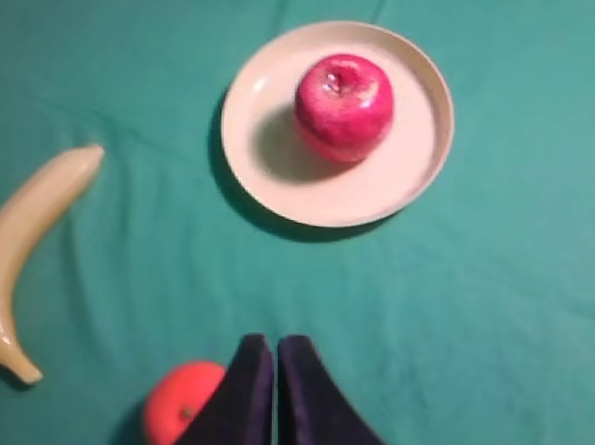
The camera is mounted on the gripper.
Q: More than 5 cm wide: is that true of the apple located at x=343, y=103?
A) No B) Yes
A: B
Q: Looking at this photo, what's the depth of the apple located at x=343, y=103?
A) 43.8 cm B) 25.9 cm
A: A
